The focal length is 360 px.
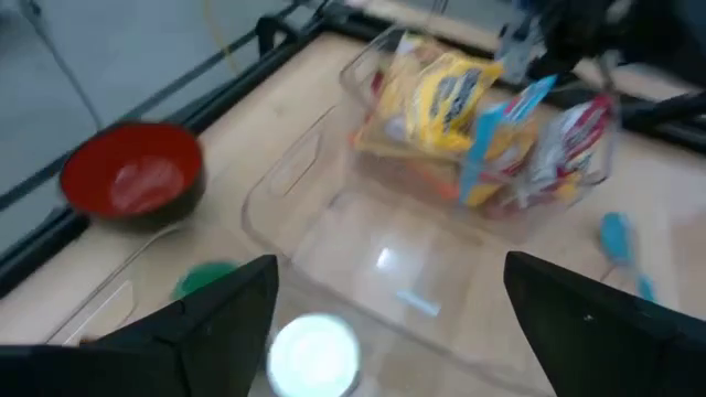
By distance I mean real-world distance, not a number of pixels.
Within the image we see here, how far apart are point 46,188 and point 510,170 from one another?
1.710 metres

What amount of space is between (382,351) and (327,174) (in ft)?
0.651

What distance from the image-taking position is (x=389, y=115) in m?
0.350

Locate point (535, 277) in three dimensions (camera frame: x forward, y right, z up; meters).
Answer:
(0.089, 0.045, -0.019)

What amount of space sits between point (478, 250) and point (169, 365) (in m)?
0.337

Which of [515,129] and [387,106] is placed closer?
[515,129]

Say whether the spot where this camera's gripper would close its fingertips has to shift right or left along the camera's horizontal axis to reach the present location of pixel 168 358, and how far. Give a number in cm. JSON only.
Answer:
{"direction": "left", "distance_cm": 4.0}

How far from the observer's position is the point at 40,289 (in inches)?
11.71

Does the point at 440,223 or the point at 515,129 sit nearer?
the point at 515,129

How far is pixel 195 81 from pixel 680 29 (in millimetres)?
2063

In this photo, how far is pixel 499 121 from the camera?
1.030 feet

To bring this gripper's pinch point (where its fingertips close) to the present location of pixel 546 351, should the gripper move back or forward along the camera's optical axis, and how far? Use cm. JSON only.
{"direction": "back", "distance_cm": 2.3}

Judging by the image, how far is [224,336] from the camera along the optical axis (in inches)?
2.88

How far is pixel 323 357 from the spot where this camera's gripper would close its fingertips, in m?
0.096

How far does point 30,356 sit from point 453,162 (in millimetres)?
333

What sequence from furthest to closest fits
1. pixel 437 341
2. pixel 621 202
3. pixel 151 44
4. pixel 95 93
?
pixel 151 44
pixel 95 93
pixel 621 202
pixel 437 341

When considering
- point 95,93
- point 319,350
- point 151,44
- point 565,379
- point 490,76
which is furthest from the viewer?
point 151,44

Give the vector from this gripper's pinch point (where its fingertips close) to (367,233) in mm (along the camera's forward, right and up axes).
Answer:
(251, 2, -12)

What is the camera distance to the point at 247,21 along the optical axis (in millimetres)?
2330

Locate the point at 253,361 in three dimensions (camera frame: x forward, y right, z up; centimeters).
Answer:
(8.8, -2.5, -3.9)

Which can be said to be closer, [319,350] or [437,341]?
[319,350]

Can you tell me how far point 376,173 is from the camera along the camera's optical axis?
40.1 centimetres

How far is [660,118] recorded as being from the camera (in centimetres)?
47.4

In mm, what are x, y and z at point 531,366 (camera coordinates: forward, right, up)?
(291, 144, -136)

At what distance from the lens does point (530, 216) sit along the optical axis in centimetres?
38.8

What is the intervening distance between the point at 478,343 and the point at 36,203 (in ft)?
5.484

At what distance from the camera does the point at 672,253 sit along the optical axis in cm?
37.4
